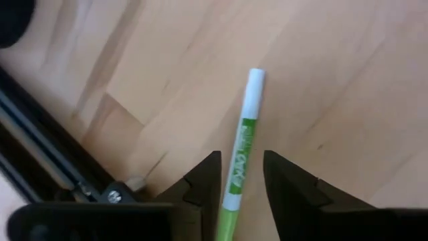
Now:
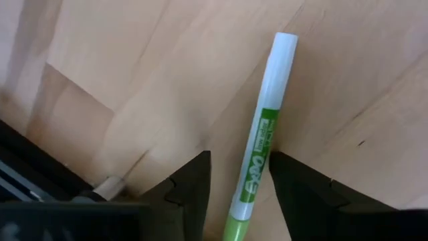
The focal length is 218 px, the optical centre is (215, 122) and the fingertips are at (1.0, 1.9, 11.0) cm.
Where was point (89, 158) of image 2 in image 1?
[122, 162]
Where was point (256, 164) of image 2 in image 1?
[240, 161]
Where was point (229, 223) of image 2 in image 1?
[221, 212]
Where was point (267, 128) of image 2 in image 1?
[246, 132]
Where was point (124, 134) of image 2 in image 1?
[148, 142]
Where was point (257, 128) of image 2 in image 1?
[240, 133]
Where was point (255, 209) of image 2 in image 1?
[244, 202]
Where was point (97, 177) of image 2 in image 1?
[126, 177]
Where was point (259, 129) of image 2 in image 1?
[240, 133]
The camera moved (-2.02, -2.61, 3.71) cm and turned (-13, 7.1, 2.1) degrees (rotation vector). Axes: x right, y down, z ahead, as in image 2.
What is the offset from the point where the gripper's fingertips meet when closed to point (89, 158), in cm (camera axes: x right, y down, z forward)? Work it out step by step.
Same point in image 1: (122, 162)
Lens distortion: small
Corrected for the turn = (122, 162) rotated by (13, -7.1, -2.1) degrees = (91, 117)
Parallax in y = 117 − 158 = -41 px
Pixels from centre = 117 − 122 = -5 px
Depth = (focal length × move down − pixels from centre × move ahead) ÷ parallax = (218 × (-2.61) − (-5) × 3.71) ÷ (-41) = (-568.98 − (-18.55)) ÷ (-41) = -550.43 ÷ (-41) = 13.4 cm
Right of the camera = (x − centre x) × depth ÷ focal length = (89 − 215) × 13.4 ÷ 218 = -7.7 cm
Down from the camera = (y − centre y) × depth ÷ focal length = (158 − 122) × 13.4 ÷ 218 = 2.2 cm
Offset = (right, down, depth) − fingertips = (-7.7, 2.2, 13.4) − (1.0, 1.9, 11.0) = (-8.7, 0.3, 2.4) cm
Between the fingers? no
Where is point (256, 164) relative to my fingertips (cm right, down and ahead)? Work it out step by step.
Same point in image 1: (240, 161)
Lens distortion: small
Corrected for the turn = (240, 161) rotated by (13, -7.1, -2.1) degrees = (213, 111)
Parallax in y = 111 − 164 = -53 px
Pixels from centre = 111 − 122 = -11 px
Depth = (focal length × move down − pixels from centre × move ahead) ÷ parallax = (218 × (-2.61) − (-11) × 3.71) ÷ (-53) = (-568.98 − (-40.81)) ÷ (-53) = -528.17 ÷ (-53) = 10.0 cm
Right of the camera = (x − centre x) × depth ÷ focal length = (256 − 215) × 10.0 ÷ 218 = 1.9 cm
Down from the camera = (y − centre y) × depth ÷ focal length = (164 − 122) × 10.0 ÷ 218 = 1.9 cm
Offset = (right, down, depth) − fingertips = (1.9, 1.9, 10.0) − (1.0, 1.9, 11.0) = (0.9, 0.0, -1.0) cm
Between the fingers? yes
